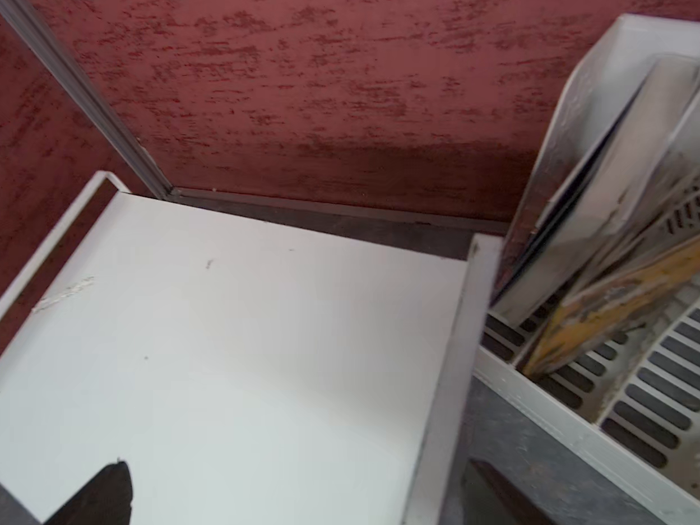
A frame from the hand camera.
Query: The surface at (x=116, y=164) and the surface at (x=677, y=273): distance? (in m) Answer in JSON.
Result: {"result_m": 0.882}
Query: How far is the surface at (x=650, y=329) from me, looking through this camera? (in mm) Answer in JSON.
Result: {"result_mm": 487}
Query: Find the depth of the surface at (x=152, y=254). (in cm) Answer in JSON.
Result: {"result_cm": 25.4}
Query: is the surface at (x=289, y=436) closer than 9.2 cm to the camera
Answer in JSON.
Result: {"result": false}
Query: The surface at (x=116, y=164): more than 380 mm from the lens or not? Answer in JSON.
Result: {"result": true}
